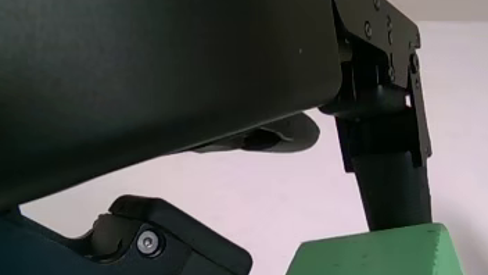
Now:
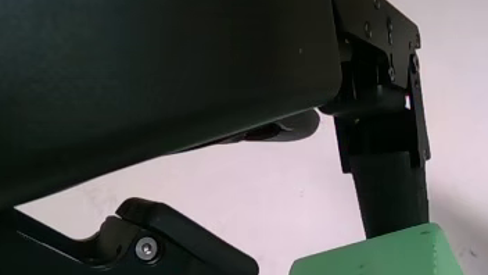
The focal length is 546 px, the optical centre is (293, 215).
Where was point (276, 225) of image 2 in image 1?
[330, 215]
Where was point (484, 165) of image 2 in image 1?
out of view
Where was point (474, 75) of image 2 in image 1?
out of view
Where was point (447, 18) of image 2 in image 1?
out of view
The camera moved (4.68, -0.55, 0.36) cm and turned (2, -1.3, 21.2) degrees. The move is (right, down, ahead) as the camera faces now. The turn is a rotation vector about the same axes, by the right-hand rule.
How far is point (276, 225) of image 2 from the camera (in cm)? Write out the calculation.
Match in image 1: (330, 215)
Lens distortion: small
Without the rotation = (330, 215) rotated by (-2, 1.3, -21.2) degrees = (343, 218)
Disparity in x = 343 - 276 = 67 px
Pixels from centre = 343 - 293 = 50 px
Depth = (focal length × move right - pixels from centre × move ahead) / disparity = (546 × 4.68 - 50 × 0.36) / 67 = (2555.28 - 18) / 67 = 2537.28 / 67 = 37.9 cm
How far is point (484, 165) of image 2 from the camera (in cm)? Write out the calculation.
Match in image 1: out of view, so can't triangulate
Estimated depth ≈ 40.2 cm
